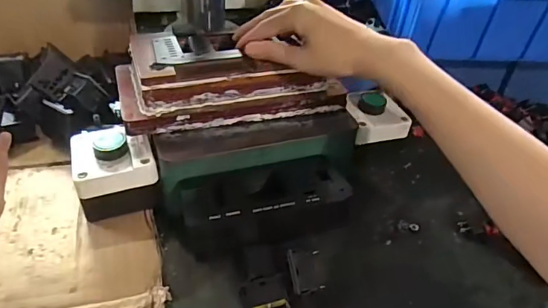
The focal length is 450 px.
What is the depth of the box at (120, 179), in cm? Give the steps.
Edge pixels: (103, 128), (123, 214)
Physical size ≈ 8.2 cm
Size in pixels = sqrt((123 - 103)^2 + (214 - 128)^2) = 88 px
Depth = focal length * physical size / size in pixels = 450 * 8.2 / 88 = 41.9 cm
